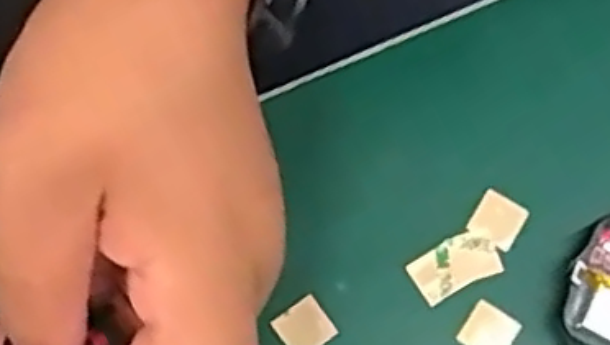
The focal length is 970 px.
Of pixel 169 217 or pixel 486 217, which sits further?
pixel 486 217

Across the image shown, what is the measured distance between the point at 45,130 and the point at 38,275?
0.036m

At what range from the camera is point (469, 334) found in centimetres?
30.1

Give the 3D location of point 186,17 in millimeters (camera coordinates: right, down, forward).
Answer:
(-31, -40, 258)

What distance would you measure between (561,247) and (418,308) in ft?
0.165

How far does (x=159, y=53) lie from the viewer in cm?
24.8

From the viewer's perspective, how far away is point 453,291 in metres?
0.306

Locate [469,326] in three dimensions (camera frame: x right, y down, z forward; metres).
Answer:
(0.052, 0.048, 0.301)

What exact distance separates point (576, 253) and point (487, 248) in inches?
1.09

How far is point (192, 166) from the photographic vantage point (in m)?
0.242

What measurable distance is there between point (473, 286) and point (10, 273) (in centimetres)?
14.0

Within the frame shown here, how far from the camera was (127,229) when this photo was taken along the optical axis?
0.789ft

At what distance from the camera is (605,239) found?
30.1cm

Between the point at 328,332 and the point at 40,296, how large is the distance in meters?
0.095

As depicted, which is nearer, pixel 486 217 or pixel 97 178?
pixel 97 178

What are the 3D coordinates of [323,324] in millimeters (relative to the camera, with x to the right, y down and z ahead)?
(6, 47, 303)

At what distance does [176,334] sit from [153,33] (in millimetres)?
75

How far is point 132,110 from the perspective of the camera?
24.1 cm

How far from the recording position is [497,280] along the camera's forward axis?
1.002 ft

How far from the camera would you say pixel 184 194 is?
0.239 metres
